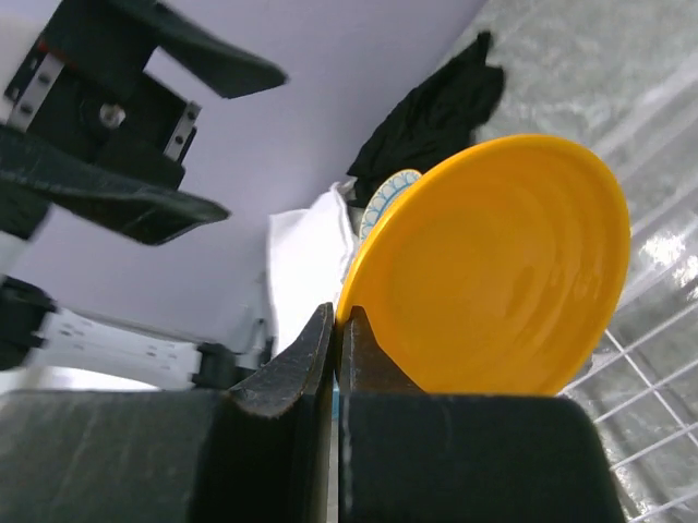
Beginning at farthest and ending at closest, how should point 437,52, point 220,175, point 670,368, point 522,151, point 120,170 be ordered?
point 220,175 → point 437,52 → point 670,368 → point 120,170 → point 522,151

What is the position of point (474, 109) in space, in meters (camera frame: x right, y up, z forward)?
(0.142, 0.181, 0.517)

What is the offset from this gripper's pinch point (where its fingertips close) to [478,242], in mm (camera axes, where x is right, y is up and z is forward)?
(57, 26, 34)

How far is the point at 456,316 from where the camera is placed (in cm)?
19.0

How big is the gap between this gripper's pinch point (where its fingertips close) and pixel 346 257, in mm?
486

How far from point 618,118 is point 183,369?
0.603 metres

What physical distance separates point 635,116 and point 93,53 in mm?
412

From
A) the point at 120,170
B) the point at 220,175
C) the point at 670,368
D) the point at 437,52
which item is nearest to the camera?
the point at 120,170

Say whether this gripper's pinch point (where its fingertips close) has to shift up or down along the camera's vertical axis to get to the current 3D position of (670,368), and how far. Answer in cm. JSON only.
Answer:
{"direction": "down", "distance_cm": 5.5}

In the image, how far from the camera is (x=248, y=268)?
2.999 feet

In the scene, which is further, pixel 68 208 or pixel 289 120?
pixel 289 120

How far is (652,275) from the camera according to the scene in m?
0.312

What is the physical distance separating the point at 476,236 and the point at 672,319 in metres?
0.207

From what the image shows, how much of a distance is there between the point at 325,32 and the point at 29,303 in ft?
1.785

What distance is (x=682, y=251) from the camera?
0.991ft

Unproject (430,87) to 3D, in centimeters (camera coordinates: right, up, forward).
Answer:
(10.2, 24.0, 59.8)

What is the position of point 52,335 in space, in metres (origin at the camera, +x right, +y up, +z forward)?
(-0.368, -0.092, 0.512)

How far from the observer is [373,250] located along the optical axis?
0.130 meters

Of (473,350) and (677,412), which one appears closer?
(473,350)

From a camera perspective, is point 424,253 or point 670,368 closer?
point 424,253

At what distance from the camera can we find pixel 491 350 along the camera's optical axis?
194 mm

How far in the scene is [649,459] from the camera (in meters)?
0.275

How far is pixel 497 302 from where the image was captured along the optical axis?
19.4 cm

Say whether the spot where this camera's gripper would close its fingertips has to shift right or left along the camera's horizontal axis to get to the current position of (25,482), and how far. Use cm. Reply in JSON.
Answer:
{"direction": "left", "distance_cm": 1.8}

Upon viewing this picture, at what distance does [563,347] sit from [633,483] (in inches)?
6.32

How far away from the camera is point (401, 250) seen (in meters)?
0.167

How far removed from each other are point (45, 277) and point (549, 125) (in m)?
0.915
